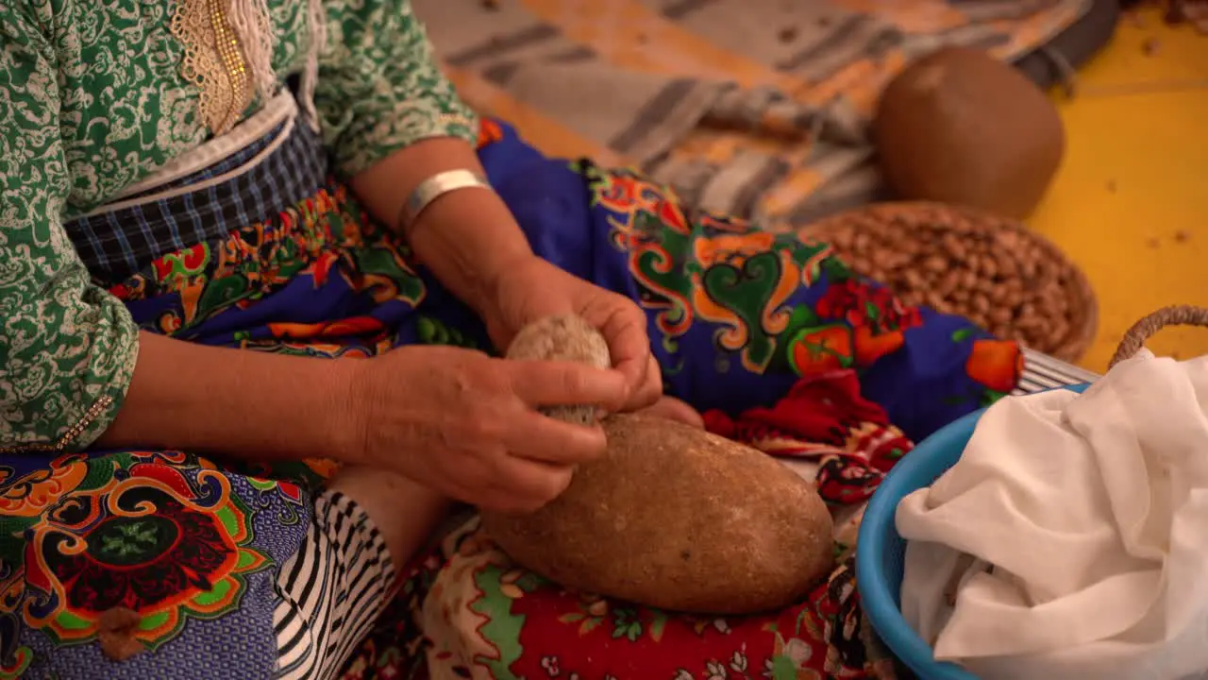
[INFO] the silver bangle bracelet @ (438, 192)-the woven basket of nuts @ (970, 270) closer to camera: the silver bangle bracelet
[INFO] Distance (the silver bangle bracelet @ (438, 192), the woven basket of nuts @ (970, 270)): 52 centimetres
